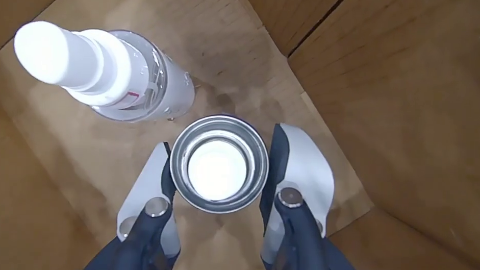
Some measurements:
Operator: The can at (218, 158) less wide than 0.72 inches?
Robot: no
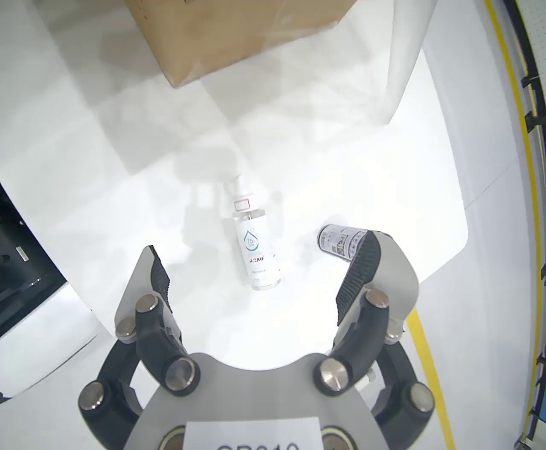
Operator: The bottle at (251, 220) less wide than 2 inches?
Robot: yes
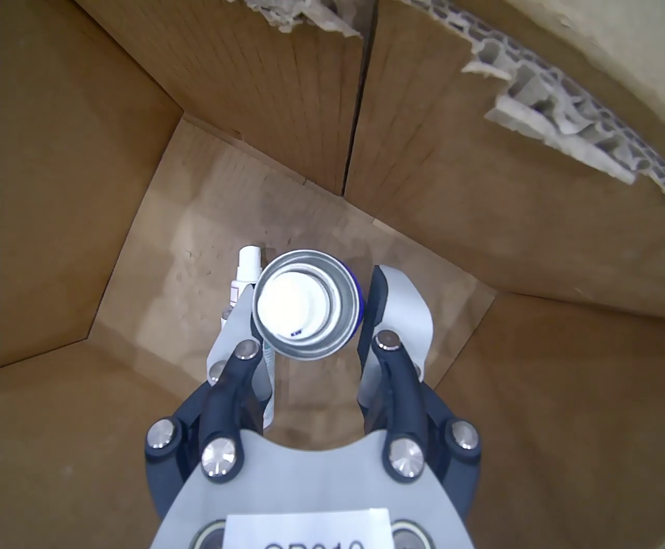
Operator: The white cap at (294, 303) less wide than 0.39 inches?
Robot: no
